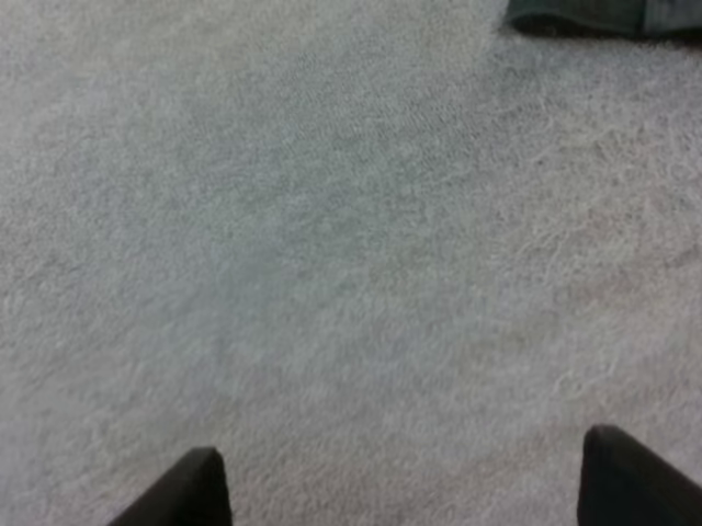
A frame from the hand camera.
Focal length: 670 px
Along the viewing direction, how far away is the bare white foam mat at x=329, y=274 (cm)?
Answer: 25.5
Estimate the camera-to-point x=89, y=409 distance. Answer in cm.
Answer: 24.7
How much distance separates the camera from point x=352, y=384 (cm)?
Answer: 23.9
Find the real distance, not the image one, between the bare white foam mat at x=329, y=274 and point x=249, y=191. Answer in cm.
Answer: 5.0
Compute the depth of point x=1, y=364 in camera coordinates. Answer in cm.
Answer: 25.6
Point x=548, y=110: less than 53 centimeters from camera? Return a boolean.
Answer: true
